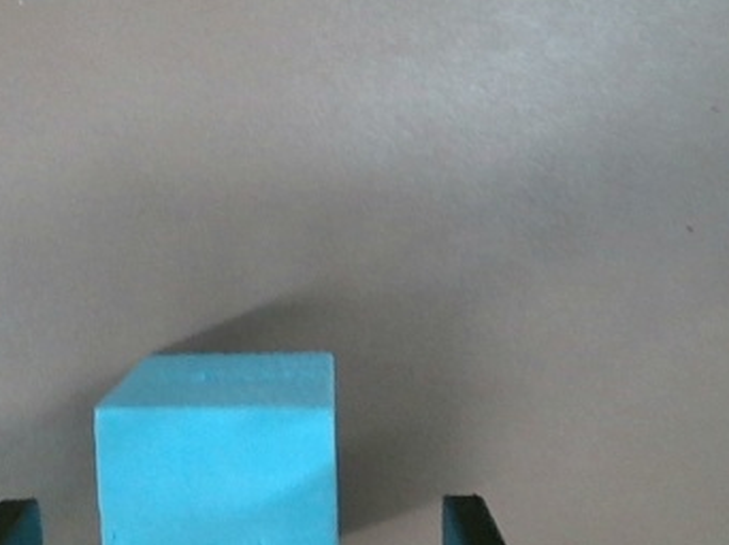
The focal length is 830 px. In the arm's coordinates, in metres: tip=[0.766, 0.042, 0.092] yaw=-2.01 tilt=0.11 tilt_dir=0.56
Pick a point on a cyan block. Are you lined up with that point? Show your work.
Cyan block: at (222, 526)
Where the gripper would land: (267, 448)
Error right in the image ≈ -0.012 m
Error up in the image ≈ -0.020 m
Image right, in the arm's axes = (cos(yaw), sin(yaw)) = (cos(-2.01), sin(-2.01)) = (-0.425, -0.905)
Image up, in the arm's axes = (-sin(yaw), cos(yaw)) = (0.905, -0.425)
Move = error right × image right + error up × image up = -0.012 × (-0.425, -0.905) + (-0.020) × (0.905, -0.425) = (-0.013, 0.019) m
New position = tip + move = (0.766, 0.042) + (-0.013, 0.019) = (0.753, 0.061) m
Distance to move = √((-0.013)² + 0.019²) = 0.023 m
Lined up (within 0.02 m)? 0.023 ≥ 0.02, so no
